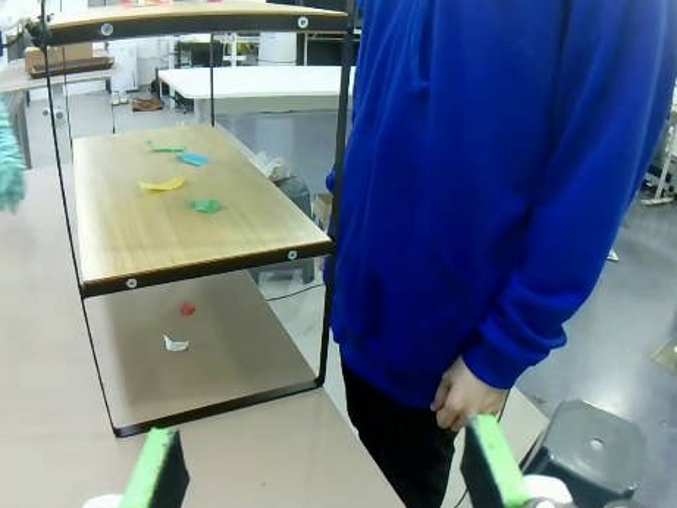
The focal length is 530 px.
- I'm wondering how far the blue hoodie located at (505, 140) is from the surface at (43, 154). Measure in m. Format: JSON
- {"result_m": 3.347}
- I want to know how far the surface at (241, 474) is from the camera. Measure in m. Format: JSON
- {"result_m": 0.406}
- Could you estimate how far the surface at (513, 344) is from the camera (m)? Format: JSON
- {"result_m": 0.536}
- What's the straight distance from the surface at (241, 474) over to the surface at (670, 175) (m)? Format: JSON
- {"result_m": 4.794}
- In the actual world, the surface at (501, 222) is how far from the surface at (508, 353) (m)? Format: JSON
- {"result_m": 0.139}
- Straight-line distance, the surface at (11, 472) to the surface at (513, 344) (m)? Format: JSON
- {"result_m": 0.505}
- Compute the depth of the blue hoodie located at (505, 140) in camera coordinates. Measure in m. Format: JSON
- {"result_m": 0.480}
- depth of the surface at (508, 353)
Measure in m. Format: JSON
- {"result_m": 0.537}
